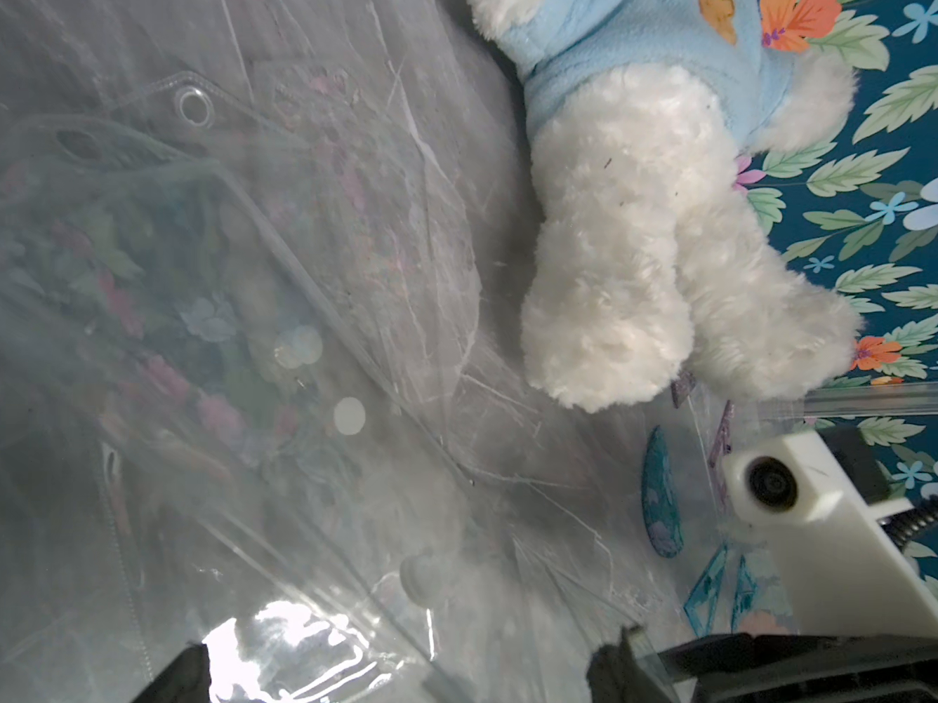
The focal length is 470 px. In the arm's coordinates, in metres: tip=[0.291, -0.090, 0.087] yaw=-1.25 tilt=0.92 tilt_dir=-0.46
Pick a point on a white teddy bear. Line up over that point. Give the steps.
White teddy bear: pixel (673, 76)
Going straight down, the gripper lands at: (250, 596)
Gap right in the picture ≈ 0.143 m
Gap up in the picture ≈ 0.197 m
Picture right, in the arm's axes = (cos(yaw), sin(yaw)) = (cos(-1.25), sin(-1.25)) = (0.315, -0.949)
Picture up, in the arm's axes = (-sin(yaw), cos(yaw)) = (0.949, 0.315)
Move = gap right × picture right + gap up × picture up = 0.143 × (0.315, -0.949) + 0.197 × (0.949, 0.315) = (0.232, -0.074) m
New position = tip + move = (0.291, -0.090) + (0.232, -0.074) = (0.523, -0.164) m
Distance to move = √(0.232² + (-0.074)²) = 0.244 m
Lined up before moving (within 0.02 m)? 0.244 ≥ 0.02, so no
